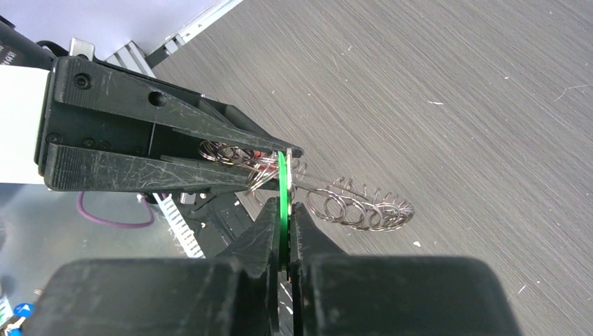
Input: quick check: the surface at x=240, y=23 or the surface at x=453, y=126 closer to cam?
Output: surface at x=453, y=126
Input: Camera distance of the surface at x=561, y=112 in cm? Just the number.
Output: 48.0
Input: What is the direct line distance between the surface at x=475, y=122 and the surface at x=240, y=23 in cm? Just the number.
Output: 48.8
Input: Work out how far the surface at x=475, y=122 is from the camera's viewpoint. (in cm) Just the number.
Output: 49.9
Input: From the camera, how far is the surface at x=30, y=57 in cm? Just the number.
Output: 19.5
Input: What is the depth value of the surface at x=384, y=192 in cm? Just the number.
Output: 49.8
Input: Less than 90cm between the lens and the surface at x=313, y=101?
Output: Yes
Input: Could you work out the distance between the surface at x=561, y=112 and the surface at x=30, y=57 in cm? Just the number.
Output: 66.7
